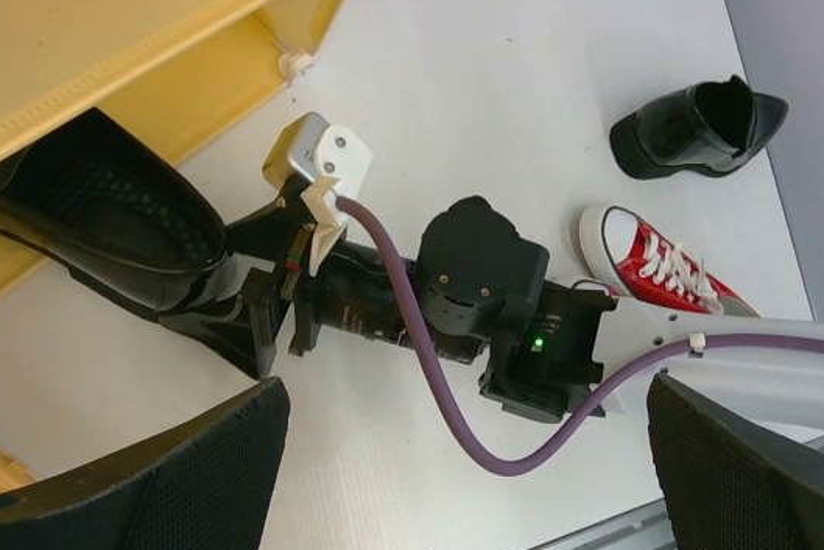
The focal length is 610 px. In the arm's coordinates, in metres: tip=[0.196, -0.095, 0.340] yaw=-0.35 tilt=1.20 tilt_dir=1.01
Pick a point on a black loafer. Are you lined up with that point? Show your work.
Black loafer: pixel (102, 209)
Going straight down, the gripper lands at: (241, 446)
Gap right in the image ≈ -0.105 m
Gap up in the image ≈ 0.142 m
Image right, in the arm's axes = (cos(yaw), sin(yaw)) = (cos(-0.35), sin(-0.35)) = (0.939, -0.343)
Image up, in the arm's axes = (-sin(yaw), cos(yaw)) = (0.343, 0.939)
Move = gap right × image right + gap up × image up = -0.105 × (0.939, -0.343) + 0.142 × (0.343, 0.939) = (-0.050, 0.169) m
Target = tip + move = (0.196, -0.095) + (-0.050, 0.169) = (0.146, 0.074) m
Length of the move = √((-0.050)² + 0.169²) = 0.176 m
Lined up (within 0.02 m)? 0.176 ≥ 0.02, so no
